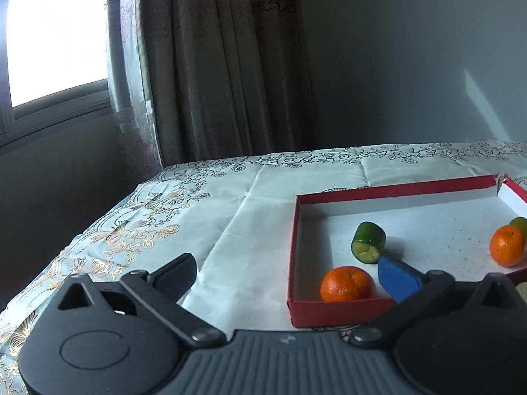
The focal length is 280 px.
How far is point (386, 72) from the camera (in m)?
1.065
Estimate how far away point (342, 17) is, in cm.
106.4
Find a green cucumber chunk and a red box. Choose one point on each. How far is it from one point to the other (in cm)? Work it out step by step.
Green cucumber chunk: at (368, 242), depth ≈ 25.0 cm
Red box: at (294, 251), depth ≈ 25.9 cm
Difference in the image plane ≈ 7.0 cm
Depth difference = 25.9 - 25.0 = 0.9 cm
Straight-line distance = sqrt(difference in the image plane^2 + depth difference^2) = sqrt(7.0^2 + 0.9^2) = 7.1 cm
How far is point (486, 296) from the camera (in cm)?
7.1
